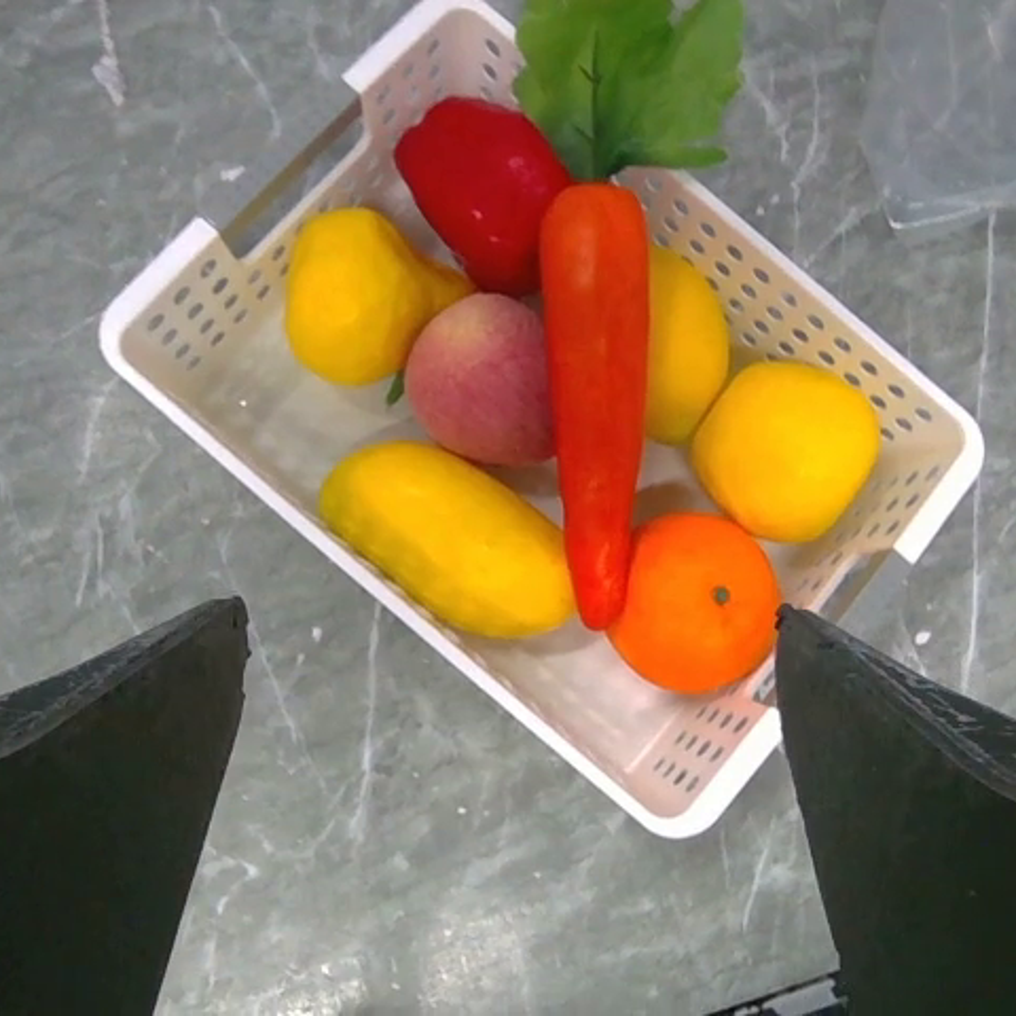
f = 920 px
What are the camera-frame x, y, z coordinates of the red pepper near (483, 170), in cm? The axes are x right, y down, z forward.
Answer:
(-2.6, -14.1, 37.4)
